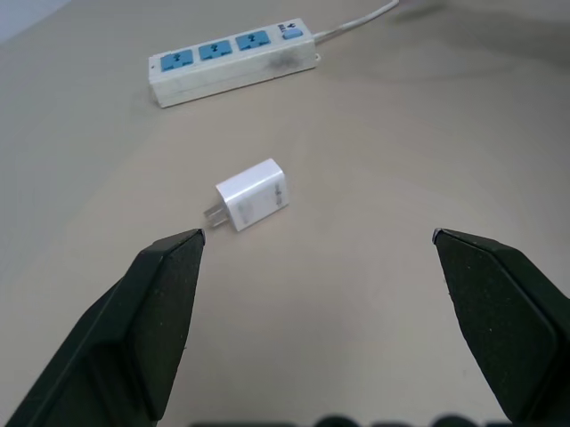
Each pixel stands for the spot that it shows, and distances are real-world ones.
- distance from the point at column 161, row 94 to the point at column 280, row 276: 211 millimeters
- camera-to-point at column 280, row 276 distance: 207 millimeters
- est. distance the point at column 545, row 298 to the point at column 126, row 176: 277 millimeters
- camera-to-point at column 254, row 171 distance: 219 millimeters
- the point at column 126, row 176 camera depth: 275 millimeters
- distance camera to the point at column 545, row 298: 63 millimeters
